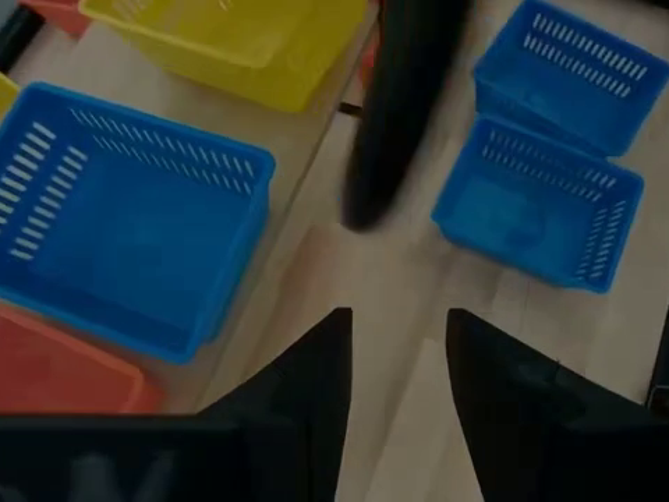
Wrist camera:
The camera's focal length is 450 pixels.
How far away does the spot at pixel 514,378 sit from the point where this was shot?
The depth is 69 millimetres.
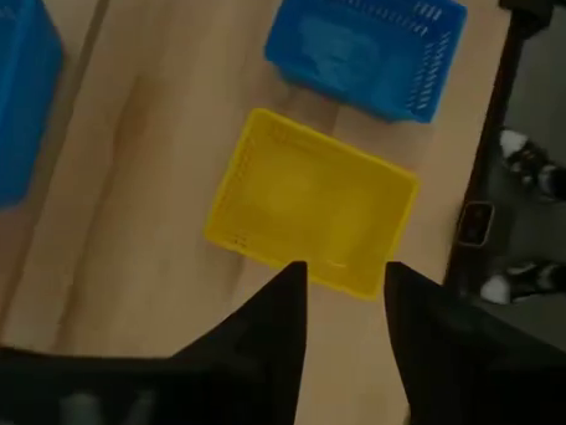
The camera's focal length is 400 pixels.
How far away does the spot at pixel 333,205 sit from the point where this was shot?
The depth is 381 millimetres.
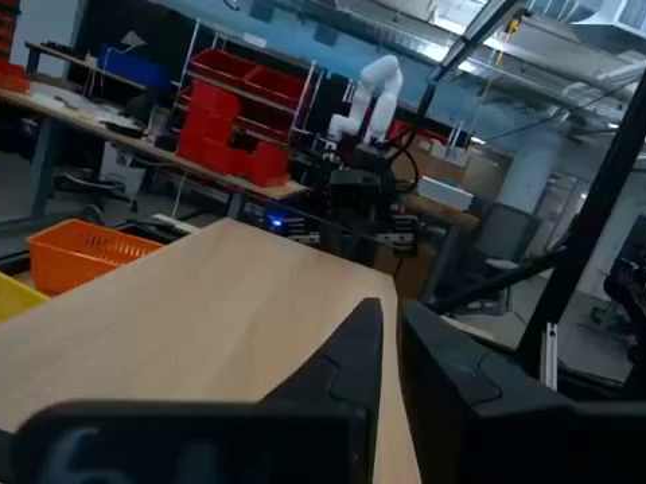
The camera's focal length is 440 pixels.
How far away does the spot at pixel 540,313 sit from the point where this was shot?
The depth is 739 millimetres.
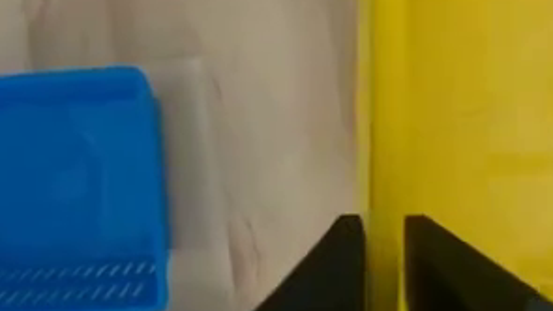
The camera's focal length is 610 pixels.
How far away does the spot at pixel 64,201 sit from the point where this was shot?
The depth is 344 millimetres.
